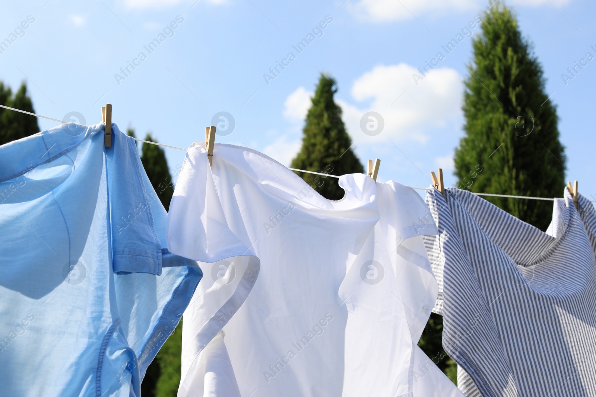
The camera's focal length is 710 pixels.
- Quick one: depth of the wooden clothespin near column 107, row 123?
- 113.1 cm.
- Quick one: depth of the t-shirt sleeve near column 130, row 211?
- 106.4 cm.
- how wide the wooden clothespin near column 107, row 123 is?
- 1.0 cm.
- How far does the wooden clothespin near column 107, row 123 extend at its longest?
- 6.9 cm.
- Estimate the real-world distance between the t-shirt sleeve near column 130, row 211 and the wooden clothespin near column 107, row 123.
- 16.2 cm.
